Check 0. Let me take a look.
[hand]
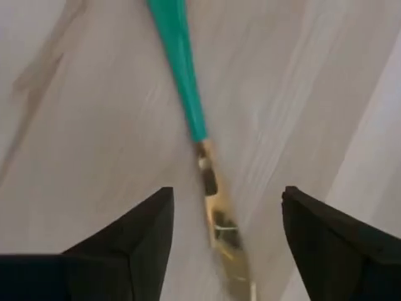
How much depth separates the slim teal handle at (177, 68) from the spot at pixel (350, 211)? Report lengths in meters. 0.046 m
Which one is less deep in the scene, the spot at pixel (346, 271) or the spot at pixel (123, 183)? the spot at pixel (346, 271)
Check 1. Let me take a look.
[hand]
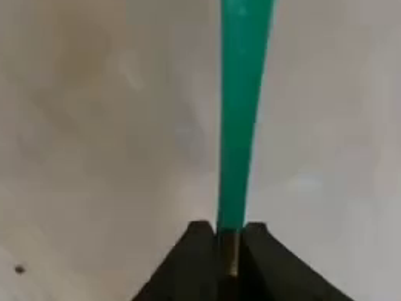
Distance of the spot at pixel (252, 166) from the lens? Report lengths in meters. 0.116 m
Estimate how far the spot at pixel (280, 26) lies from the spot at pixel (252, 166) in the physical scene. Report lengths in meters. 0.033 m
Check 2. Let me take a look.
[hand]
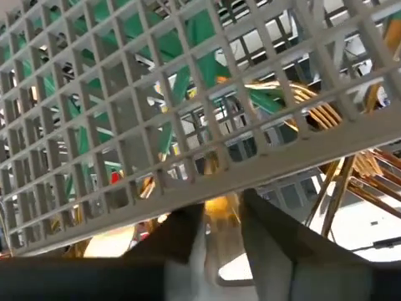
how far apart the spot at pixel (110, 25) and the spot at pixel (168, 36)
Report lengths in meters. 0.023 m
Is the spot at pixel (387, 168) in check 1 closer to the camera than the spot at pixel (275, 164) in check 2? no
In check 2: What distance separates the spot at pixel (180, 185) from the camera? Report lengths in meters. 0.084 m
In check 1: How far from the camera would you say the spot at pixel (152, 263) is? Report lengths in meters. 0.122 m
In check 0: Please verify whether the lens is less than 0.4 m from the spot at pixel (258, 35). yes
